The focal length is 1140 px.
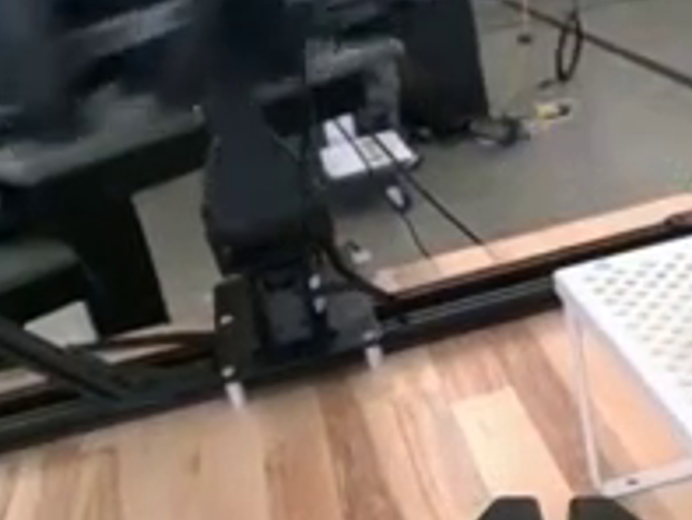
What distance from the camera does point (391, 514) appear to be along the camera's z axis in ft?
2.201

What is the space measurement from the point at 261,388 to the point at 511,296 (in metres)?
0.205

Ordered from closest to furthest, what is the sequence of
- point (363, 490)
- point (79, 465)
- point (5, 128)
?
point (5, 128) → point (363, 490) → point (79, 465)

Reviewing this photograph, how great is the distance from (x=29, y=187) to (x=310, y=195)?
1.252ft

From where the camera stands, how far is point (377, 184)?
11.486 feet

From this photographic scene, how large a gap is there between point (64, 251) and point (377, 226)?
2288mm

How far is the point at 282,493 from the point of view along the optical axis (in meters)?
0.722

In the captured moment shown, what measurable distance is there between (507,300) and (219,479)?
0.895 feet

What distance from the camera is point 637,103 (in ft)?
13.203

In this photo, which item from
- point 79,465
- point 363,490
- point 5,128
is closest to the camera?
point 5,128

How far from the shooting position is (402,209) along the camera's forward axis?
11.321 feet

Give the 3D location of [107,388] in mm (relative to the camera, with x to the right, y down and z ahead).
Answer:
(-177, 98, 878)

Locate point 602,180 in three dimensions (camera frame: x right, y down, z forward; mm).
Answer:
(756, -228, 3337)

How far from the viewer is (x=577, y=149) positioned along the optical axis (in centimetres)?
368.0

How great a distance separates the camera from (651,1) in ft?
16.991

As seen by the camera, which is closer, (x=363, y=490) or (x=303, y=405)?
(x=363, y=490)

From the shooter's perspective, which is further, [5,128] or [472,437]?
[472,437]

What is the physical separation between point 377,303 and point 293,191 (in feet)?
0.435

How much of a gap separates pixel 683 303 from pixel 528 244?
1.528 feet

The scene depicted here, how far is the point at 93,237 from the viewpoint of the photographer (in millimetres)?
1123

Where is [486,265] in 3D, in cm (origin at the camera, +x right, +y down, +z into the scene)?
(12.1, 0.6, 96.9)

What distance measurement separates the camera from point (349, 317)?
2.893 feet

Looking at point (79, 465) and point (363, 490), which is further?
point (79, 465)
